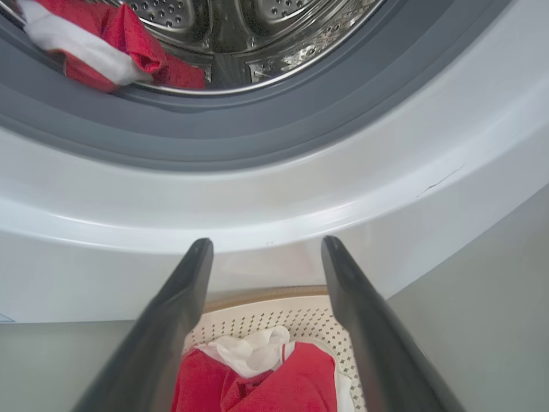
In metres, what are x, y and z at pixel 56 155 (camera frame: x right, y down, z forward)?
(-0.140, -0.032, 0.170)

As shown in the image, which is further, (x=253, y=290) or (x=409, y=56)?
(x=253, y=290)

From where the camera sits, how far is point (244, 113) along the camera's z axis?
0.700 feet

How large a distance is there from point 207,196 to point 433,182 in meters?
0.177

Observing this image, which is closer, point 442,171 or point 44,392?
point 442,171

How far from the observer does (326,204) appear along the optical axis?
0.246m

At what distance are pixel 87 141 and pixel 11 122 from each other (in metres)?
0.040

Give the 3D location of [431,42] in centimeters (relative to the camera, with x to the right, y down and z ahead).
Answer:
(8.1, -8.4, 14.1)

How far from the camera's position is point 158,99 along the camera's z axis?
21.2 cm

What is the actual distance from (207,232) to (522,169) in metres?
0.262

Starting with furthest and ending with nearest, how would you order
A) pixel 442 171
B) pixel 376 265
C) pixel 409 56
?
pixel 376 265, pixel 442 171, pixel 409 56

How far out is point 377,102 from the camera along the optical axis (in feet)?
0.549

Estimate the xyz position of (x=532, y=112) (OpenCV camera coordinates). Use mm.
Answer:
(161, -58, 171)

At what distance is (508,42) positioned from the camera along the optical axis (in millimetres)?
147

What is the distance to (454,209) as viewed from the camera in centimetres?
25.0

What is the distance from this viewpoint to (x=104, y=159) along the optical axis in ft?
0.596

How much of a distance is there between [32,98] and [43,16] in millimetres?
50

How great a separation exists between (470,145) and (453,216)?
87 millimetres

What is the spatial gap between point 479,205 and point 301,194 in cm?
15.9

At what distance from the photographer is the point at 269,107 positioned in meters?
0.209

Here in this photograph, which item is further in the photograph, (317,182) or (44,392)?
(44,392)

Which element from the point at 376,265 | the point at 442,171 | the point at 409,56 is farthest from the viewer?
the point at 376,265

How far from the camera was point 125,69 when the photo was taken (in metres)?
0.182
